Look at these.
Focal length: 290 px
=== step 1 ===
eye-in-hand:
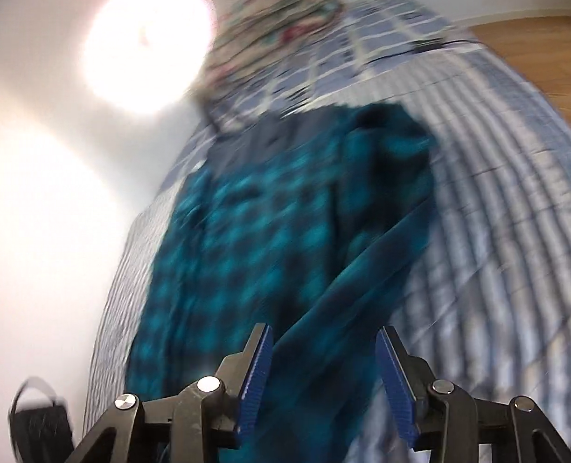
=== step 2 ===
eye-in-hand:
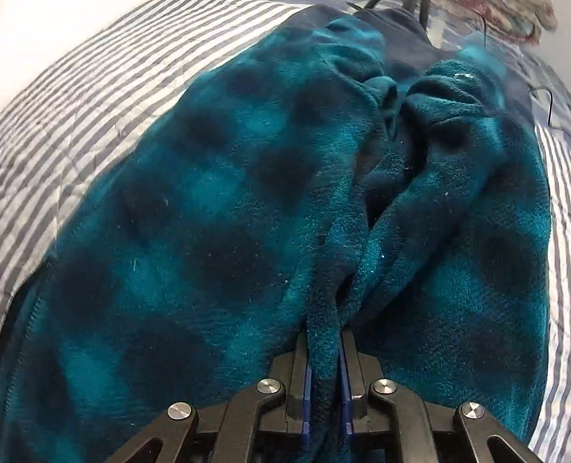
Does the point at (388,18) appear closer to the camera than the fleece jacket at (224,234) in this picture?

no

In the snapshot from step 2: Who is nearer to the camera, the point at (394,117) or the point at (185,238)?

the point at (185,238)

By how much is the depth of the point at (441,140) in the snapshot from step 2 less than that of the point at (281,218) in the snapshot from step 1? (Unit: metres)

0.21 m

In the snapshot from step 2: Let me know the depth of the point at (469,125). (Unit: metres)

0.14 m

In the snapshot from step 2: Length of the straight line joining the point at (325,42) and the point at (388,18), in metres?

0.19 m

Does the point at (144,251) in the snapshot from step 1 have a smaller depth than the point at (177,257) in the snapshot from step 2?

no

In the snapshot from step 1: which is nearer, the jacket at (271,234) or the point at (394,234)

the point at (394,234)

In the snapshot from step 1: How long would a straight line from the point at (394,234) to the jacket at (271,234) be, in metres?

0.17 m

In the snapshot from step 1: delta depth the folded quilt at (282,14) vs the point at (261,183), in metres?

0.40 m

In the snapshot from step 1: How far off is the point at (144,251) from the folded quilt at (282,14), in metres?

0.93 m

